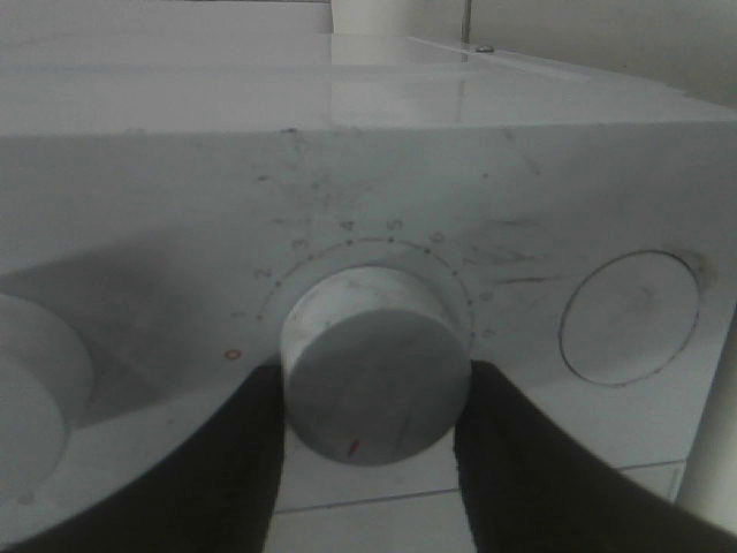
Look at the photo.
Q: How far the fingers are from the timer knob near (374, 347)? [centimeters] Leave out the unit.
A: 2.1
